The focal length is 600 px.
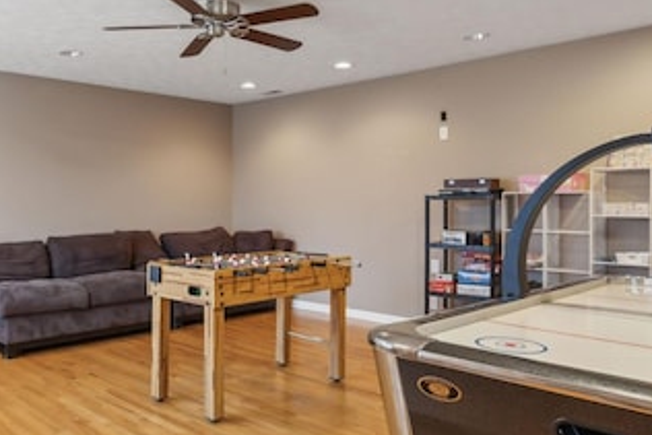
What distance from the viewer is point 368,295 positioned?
634 centimetres

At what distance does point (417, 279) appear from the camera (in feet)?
19.7

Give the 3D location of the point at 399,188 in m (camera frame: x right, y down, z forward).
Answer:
(0.68, -0.29, 6.16)

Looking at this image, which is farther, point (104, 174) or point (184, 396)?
point (104, 174)

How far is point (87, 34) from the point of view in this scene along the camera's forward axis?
13.9ft

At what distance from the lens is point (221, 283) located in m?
3.26

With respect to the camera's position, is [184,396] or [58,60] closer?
[184,396]

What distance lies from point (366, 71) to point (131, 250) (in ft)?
9.71

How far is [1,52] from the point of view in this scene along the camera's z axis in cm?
462

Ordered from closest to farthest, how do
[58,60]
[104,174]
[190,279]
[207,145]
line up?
[190,279] < [58,60] < [104,174] < [207,145]

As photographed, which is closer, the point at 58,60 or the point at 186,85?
the point at 58,60

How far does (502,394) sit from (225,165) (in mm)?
6496

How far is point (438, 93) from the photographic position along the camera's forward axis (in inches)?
233

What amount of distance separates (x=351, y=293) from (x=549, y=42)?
117 inches

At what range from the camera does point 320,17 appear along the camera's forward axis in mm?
4125

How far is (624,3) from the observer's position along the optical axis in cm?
418

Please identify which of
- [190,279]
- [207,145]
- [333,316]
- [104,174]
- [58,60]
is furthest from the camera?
[207,145]

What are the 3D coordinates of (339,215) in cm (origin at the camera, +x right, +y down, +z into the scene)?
(10, -2, 661)

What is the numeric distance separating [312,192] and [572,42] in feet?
9.56

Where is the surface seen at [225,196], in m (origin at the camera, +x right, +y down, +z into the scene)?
(-1.32, -0.27, 7.60)

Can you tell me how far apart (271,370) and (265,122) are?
12.4 feet

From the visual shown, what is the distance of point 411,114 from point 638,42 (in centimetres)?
191

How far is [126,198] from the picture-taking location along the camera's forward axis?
6.39 metres
